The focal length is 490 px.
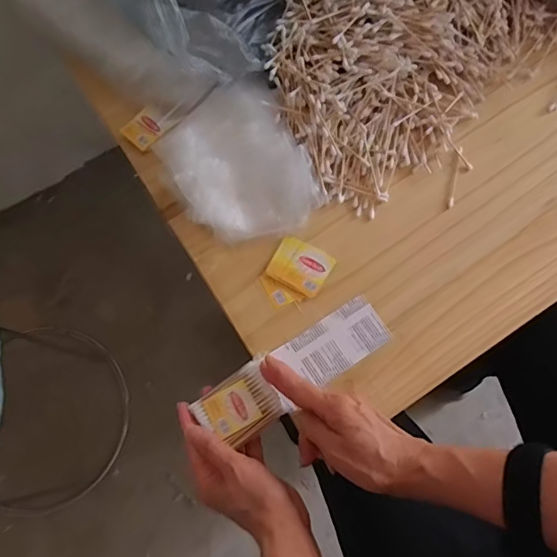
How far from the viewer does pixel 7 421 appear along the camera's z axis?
2.838 feet

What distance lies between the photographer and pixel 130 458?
91.7cm

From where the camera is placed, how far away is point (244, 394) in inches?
17.47

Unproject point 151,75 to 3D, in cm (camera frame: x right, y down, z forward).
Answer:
(-13.4, -21.5, 51.4)

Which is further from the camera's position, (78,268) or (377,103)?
(78,268)

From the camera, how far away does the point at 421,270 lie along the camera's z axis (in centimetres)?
49.1

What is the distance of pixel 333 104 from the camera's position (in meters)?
0.501

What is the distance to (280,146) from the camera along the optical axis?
0.488 metres

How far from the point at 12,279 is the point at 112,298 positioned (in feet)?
0.619

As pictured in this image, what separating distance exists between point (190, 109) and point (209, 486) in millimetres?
373

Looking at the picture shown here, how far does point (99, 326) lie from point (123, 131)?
0.541 metres

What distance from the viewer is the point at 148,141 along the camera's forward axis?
20.55 inches

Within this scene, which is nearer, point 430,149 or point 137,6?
point 137,6

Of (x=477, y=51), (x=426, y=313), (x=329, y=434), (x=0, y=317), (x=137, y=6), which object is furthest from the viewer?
(x=0, y=317)

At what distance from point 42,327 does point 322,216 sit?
67.8cm

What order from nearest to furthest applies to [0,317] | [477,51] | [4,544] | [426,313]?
[426,313], [477,51], [4,544], [0,317]

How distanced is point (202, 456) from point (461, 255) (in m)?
0.314

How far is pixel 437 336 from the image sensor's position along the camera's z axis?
475mm

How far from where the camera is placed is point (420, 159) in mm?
510

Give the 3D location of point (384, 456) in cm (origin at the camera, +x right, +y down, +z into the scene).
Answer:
(7.8, 13.1, 35.9)

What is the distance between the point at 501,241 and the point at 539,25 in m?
0.261

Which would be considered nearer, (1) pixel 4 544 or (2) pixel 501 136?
(2) pixel 501 136

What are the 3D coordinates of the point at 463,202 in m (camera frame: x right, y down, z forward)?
(0.193, -0.079, 0.507)
